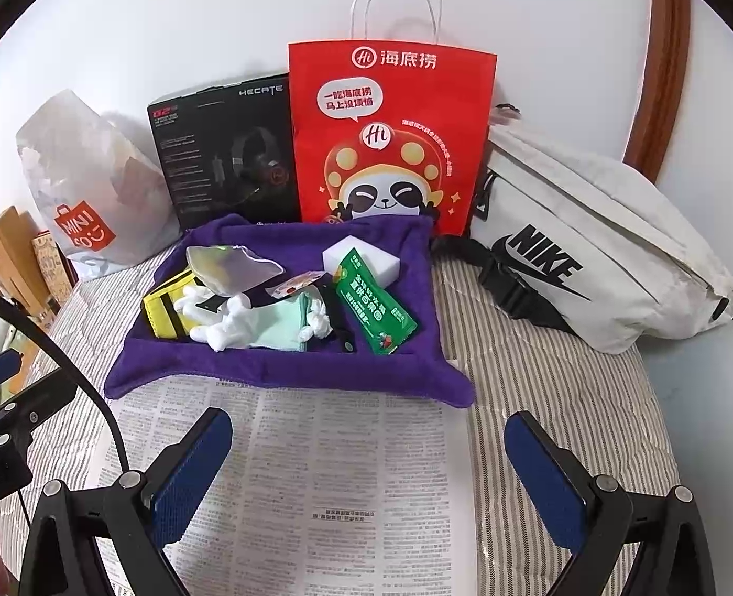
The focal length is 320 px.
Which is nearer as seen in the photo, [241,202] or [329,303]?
[329,303]

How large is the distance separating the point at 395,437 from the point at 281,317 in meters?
0.169

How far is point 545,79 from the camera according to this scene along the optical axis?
0.355 m

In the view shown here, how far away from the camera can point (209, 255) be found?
0.353 metres

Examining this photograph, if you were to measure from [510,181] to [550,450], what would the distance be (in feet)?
1.132

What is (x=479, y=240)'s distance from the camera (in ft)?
1.353

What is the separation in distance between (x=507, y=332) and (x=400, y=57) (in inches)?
13.13

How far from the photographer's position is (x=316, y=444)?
25.4 centimetres

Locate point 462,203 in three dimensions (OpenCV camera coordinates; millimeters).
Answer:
(125, -125, 396)

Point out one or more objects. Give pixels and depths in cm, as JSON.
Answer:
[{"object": "white sponge", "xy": [367, 259], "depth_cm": 37.2}]

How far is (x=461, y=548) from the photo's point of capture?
185 millimetres

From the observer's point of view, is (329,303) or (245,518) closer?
(245,518)

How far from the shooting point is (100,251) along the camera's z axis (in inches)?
14.54

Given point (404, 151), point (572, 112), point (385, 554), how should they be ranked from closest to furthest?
point (385, 554) < point (404, 151) < point (572, 112)

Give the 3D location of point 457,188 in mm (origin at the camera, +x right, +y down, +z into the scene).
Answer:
(115, -139, 382)

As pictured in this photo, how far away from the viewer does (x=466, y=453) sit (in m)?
0.241

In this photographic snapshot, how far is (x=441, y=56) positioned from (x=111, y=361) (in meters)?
0.525

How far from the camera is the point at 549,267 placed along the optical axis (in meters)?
0.327
